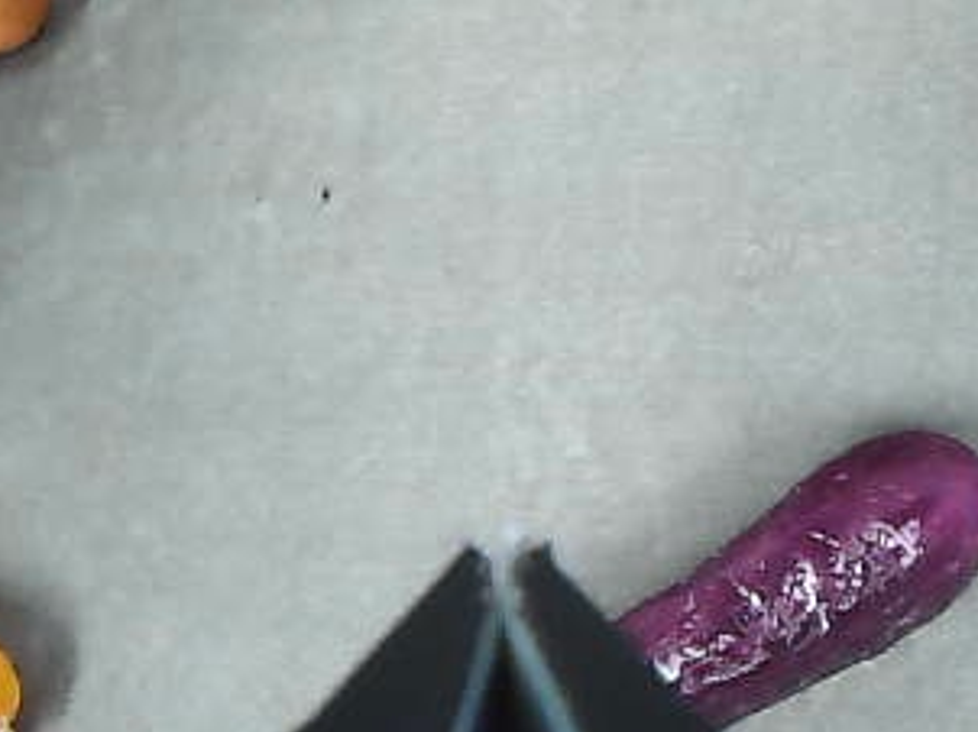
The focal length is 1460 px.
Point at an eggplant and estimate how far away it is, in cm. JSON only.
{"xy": [882, 536], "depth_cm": 33.3}
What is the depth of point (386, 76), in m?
0.475
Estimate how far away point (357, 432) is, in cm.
43.4
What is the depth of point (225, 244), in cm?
47.2
